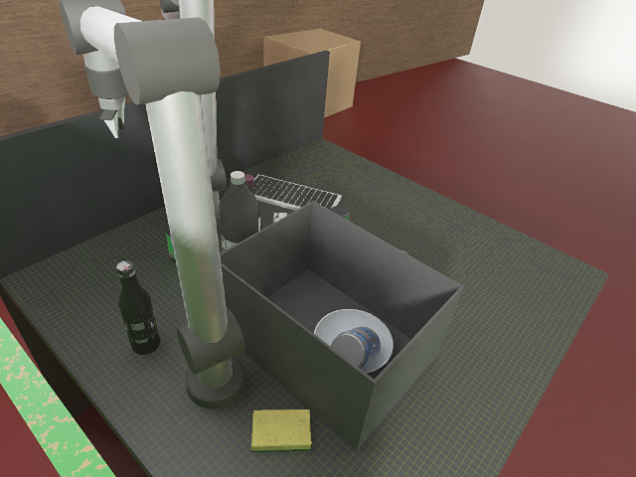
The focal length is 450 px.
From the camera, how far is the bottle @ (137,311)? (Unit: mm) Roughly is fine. 871 mm.
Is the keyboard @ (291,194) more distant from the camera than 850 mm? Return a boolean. True
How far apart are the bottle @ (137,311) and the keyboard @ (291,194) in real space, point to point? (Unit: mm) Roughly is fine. 694 mm.
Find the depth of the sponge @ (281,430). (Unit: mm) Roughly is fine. 821 mm.
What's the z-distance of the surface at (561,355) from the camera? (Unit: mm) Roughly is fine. 1037 mm.
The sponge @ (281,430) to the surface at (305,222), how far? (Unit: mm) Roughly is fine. 470 mm.
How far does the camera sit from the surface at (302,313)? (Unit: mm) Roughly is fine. 1072 mm.
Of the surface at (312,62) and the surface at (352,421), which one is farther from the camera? The surface at (312,62).
